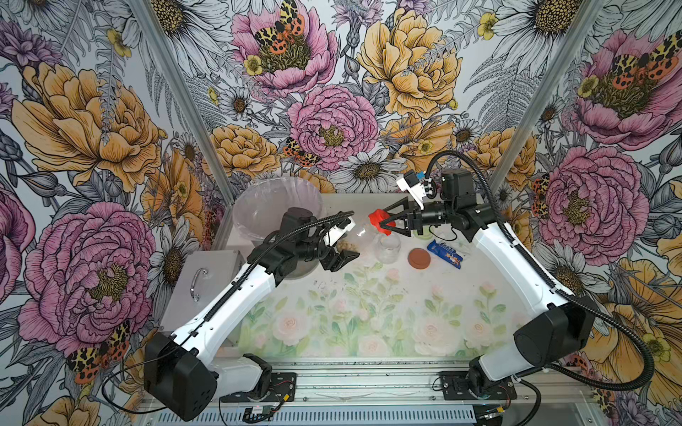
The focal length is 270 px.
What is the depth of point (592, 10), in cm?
72.2
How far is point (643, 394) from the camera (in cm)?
62.1
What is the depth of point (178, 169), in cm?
89.7
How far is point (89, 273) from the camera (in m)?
0.58
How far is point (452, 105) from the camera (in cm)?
95.4
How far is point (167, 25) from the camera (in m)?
0.77
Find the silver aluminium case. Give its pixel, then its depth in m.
(200, 272), 0.777 m
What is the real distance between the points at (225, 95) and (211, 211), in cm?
46.1
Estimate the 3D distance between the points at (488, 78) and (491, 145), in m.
0.28
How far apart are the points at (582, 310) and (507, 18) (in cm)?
79.9
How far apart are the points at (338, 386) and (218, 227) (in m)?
0.81
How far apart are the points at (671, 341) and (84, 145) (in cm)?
130.5
